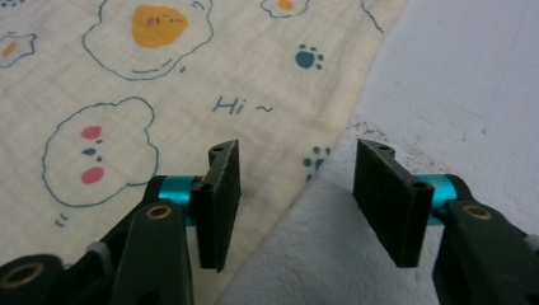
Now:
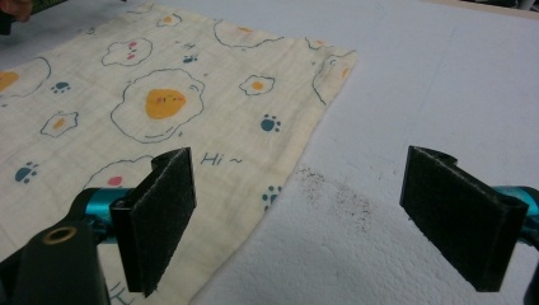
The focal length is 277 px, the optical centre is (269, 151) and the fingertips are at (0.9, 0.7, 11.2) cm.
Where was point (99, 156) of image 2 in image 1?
[68, 97]
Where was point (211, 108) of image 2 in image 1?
[224, 34]
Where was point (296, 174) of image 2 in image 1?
[348, 130]
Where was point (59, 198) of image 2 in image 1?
[14, 156]
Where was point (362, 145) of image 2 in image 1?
[437, 92]
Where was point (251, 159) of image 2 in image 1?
[285, 107]
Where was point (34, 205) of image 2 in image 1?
out of view
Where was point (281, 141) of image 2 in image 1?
[326, 83]
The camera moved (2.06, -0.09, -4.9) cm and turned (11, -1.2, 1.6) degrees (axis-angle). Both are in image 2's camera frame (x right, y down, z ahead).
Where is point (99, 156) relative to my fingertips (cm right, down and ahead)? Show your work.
In image 1: (68, 97)
Lens distortion: small
Corrected for the turn = (68, 97) rotated by (-11, 1.2, -1.6) degrees = (79, 157)
Shift in x = 79 - 99 = -20 px
Pixels from centre = 79 - 269 = -190 px
Depth = (focal length * move right - pixels from centre * move ahead) / shift = (277 * 2.06 - (-190) * (-4.9)) / (-20) = (570.62 - 931) / (-20) = -360.38 / (-20) = 18.0 cm
Right of the camera = (x - centre x) * depth / focal length = (99 - 269) * 18.0 / 277 = -11.0 cm
Down from the camera = (y - centre y) * depth / focal length = (156 - 151) * 18.0 / 277 = 0.3 cm
From the fingertips = (right, down, depth) - fingertips = (-11.0, 0.3, 18.0) - (0.9, 0.7, 11.2) = (-11.9, -0.4, 6.8) cm
Is that point where the fingertips would close? no
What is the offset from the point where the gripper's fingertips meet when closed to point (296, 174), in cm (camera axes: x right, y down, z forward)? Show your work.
In image 1: (348, 130)
Lens distortion: small
Corrected for the turn = (348, 130) rotated by (-11, 1.2, -1.6) degrees = (355, 181)
Shift in x = 355 - 296 = 59 px
Pixels from centre = 355 - 269 = 86 px
Depth = (focal length * move right - pixels from centre * move ahead) / shift = (277 * 2.06 - 86 * (-4.9)) / 59 = (570.62 - (-421.4)) / 59 = 992.02 / 59 = 16.8 cm
Right of the camera = (x - centre x) * depth / focal length = (296 - 269) * 16.8 / 277 = 1.6 cm
Down from the camera = (y - centre y) * depth / focal length = (174 - 151) * 16.8 / 277 = 1.4 cm
From the fingertips = (right, down, depth) - fingertips = (1.6, 1.4, 16.8) - (0.9, 0.7, 11.2) = (0.7, 0.7, 5.6) cm
Is that point where the fingertips would close? no
